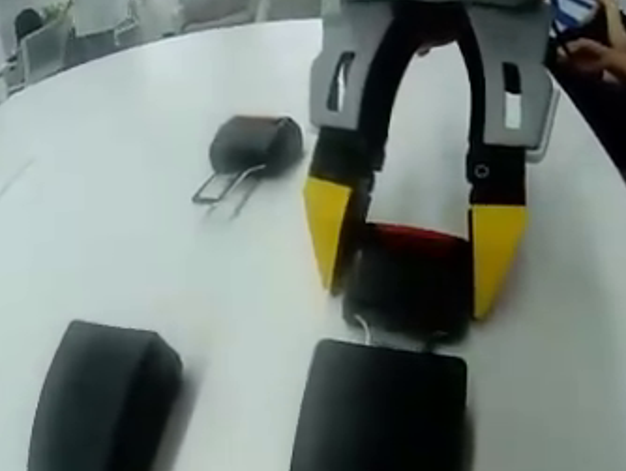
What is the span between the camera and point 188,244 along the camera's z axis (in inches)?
8.39

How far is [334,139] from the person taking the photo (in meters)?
0.17

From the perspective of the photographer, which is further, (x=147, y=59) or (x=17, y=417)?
(x=147, y=59)

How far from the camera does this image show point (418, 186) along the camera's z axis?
0.23 meters

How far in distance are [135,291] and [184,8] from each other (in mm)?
4172

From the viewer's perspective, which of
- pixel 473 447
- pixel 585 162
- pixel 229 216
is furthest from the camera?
pixel 585 162

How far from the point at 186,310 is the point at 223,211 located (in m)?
0.07

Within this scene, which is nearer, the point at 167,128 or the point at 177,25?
the point at 167,128

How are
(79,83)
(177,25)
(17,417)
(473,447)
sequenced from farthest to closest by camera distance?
(177,25), (79,83), (17,417), (473,447)

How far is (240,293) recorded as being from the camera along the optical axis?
0.18 metres

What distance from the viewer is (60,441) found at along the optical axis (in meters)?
0.11

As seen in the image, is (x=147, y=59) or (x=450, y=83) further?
(x=147, y=59)

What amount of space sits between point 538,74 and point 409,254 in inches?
3.72

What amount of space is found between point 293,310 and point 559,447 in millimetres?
127

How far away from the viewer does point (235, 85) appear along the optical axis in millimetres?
396

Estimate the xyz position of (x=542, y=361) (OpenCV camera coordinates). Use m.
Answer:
(0.098, 0.050, 0.143)

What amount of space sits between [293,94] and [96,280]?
0.788ft

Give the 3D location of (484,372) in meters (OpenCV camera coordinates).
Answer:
(0.069, 0.054, 0.142)

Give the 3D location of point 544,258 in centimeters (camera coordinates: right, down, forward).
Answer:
(12.2, 0.7, 18.6)

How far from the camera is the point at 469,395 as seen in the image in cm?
13.6

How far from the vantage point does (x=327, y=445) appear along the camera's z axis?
98mm

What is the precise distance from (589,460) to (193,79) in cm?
49.2

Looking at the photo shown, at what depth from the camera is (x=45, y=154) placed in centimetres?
35.5
